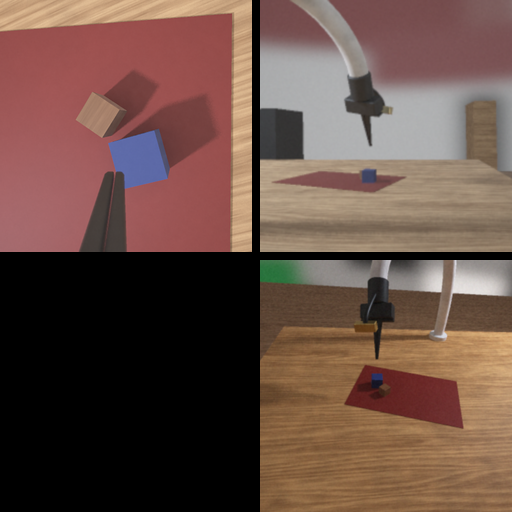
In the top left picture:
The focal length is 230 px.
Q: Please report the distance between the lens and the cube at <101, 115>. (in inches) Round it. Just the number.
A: 7
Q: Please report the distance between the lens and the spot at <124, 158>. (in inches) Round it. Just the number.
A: 7
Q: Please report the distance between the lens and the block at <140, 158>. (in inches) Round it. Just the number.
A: 7
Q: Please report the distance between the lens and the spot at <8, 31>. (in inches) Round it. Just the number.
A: 9
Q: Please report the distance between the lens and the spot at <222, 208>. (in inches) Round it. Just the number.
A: 7
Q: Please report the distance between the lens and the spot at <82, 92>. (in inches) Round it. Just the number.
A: 8
